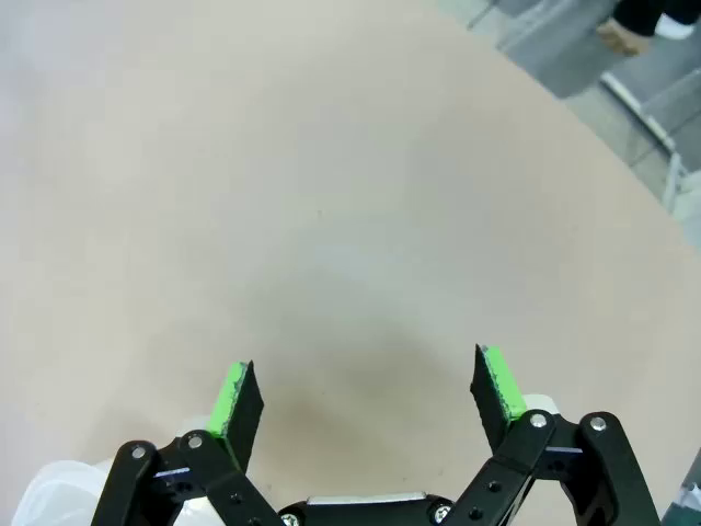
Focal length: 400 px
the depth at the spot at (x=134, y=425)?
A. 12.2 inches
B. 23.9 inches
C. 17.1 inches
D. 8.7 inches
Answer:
D
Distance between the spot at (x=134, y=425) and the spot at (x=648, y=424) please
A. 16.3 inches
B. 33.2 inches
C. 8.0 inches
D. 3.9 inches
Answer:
A
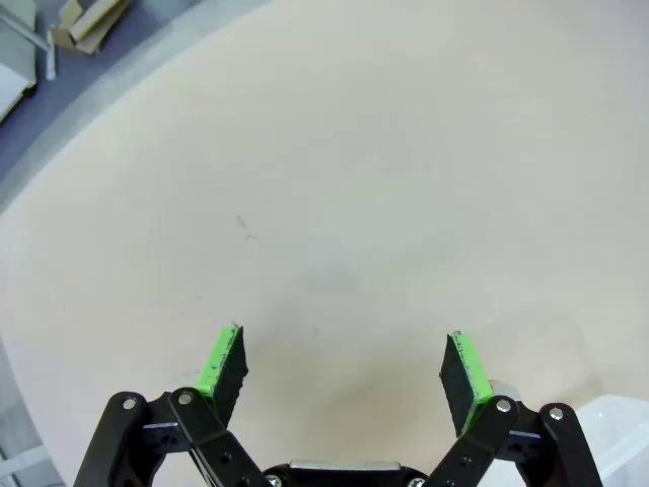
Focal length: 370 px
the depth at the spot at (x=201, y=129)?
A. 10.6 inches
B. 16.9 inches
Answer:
A
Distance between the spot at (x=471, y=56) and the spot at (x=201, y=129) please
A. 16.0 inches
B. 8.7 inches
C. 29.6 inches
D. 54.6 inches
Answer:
B
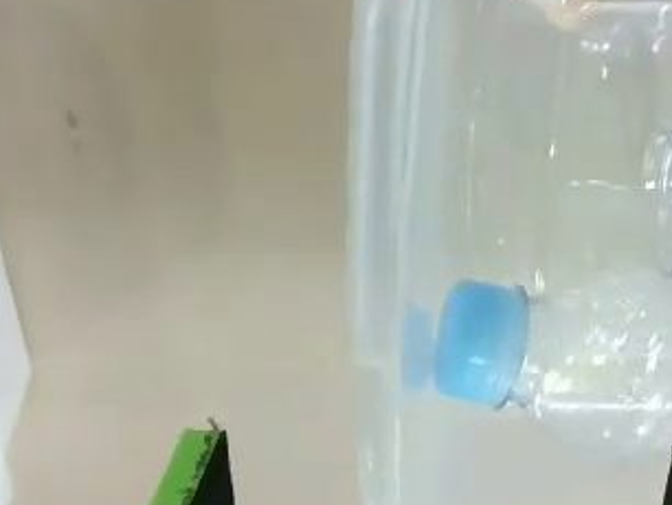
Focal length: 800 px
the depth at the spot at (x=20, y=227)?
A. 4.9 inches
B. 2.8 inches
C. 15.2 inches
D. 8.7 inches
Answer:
C
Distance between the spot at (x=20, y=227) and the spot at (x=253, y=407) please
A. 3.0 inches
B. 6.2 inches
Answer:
B
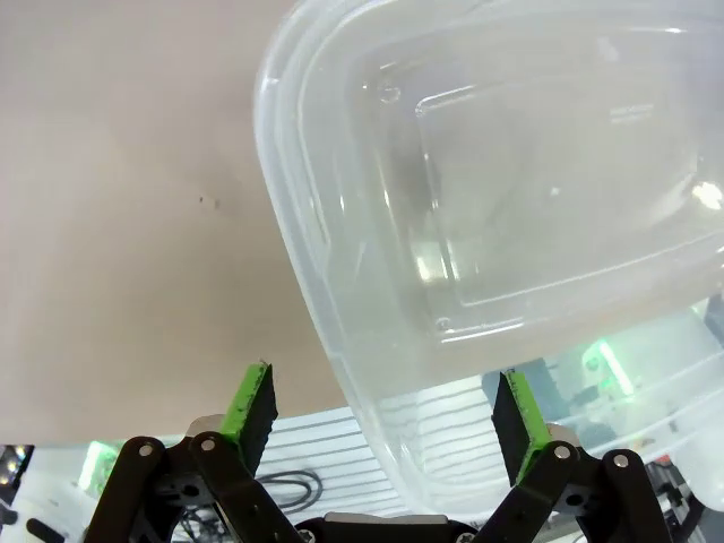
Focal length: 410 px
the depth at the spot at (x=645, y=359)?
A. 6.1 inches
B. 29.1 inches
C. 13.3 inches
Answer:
C
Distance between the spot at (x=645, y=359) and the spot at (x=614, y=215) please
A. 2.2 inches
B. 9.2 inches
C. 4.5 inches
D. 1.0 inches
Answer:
B
